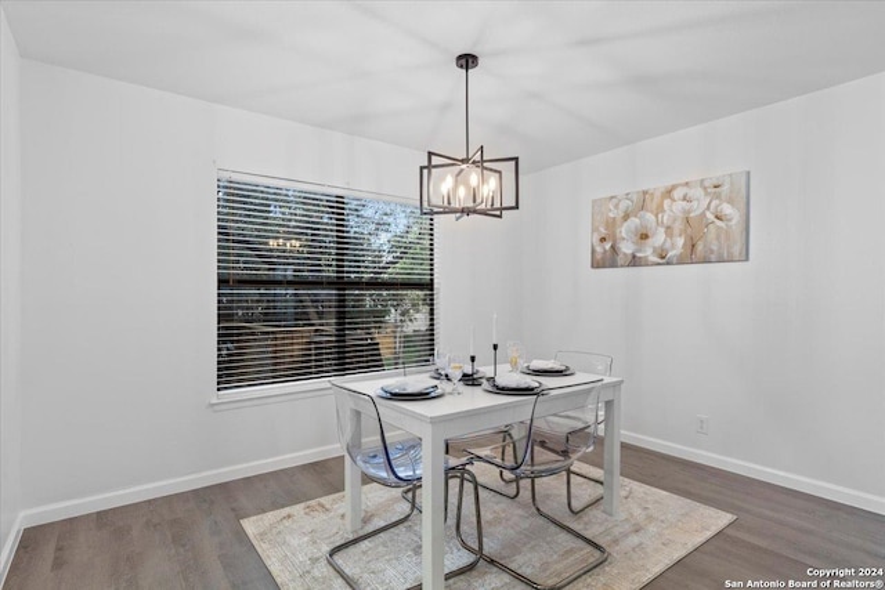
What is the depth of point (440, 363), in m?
2.54
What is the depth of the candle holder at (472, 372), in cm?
252.0
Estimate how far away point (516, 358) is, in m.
2.76
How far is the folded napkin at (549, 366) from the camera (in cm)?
278.7
